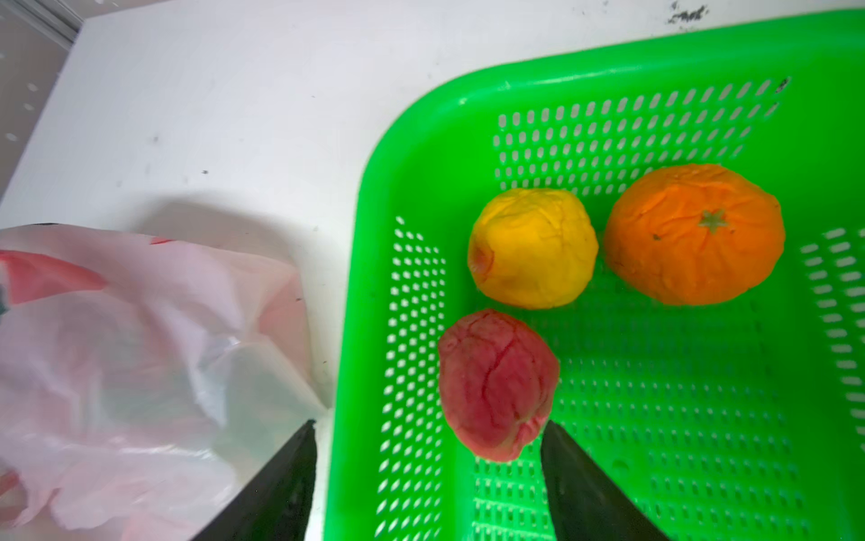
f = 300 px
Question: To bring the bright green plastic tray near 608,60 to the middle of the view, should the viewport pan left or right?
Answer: right

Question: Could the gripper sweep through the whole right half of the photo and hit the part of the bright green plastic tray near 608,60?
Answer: yes

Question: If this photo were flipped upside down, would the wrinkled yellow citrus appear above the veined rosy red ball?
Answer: no

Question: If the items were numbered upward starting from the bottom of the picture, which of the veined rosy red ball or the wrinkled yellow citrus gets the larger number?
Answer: the wrinkled yellow citrus

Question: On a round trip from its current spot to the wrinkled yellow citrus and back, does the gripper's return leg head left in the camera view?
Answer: yes

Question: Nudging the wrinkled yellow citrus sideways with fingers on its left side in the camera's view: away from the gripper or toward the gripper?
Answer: away from the gripper

